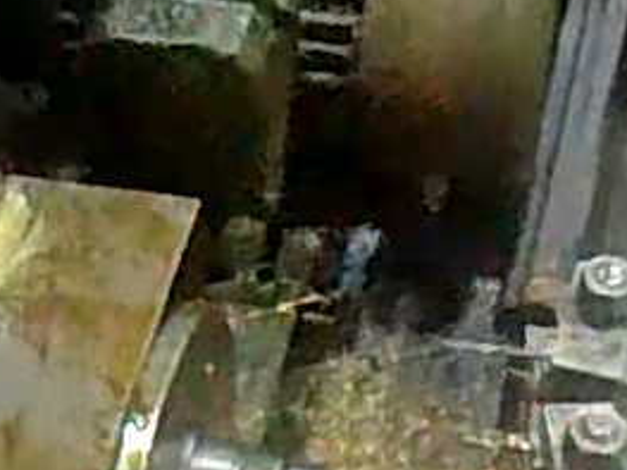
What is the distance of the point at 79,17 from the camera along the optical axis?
2.137 ft

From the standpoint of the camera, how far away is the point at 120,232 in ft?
1.458

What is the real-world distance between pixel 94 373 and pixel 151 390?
0.057 feet

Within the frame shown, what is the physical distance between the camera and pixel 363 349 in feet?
2.670

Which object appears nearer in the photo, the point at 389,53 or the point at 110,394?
the point at 110,394

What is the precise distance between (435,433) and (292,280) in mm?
126

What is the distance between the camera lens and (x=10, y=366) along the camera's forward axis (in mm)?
406

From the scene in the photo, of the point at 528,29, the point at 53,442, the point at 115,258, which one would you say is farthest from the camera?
the point at 528,29

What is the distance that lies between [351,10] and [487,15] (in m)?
0.065

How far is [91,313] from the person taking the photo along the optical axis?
16.56 inches

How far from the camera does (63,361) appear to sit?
0.408 meters

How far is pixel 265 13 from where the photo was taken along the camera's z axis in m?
0.631

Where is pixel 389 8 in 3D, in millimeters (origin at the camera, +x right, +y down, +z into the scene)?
(36, -108, 657)

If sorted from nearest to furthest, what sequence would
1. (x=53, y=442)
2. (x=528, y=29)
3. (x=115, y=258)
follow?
(x=53, y=442) < (x=115, y=258) < (x=528, y=29)

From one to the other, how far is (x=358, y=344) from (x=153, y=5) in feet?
0.885

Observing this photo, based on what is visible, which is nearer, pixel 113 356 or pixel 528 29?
pixel 113 356

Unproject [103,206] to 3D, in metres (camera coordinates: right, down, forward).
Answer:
(-0.068, -0.009, 0.454)

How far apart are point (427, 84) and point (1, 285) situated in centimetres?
30.0

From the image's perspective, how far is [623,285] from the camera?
49.7 cm

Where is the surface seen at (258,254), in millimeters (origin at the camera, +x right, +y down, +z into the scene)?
(-29, 10, 735)

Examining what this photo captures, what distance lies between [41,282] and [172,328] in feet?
0.146

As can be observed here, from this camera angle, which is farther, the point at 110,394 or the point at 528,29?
the point at 528,29

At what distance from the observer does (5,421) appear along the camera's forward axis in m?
0.391
